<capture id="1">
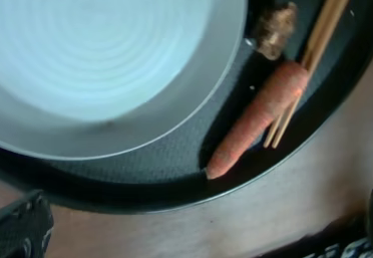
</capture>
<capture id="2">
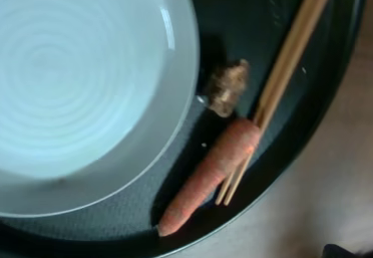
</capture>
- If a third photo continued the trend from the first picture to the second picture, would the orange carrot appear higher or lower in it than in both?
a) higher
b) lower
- b)
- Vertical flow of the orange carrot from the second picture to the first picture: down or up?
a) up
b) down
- a)
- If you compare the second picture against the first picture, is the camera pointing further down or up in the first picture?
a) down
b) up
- a)
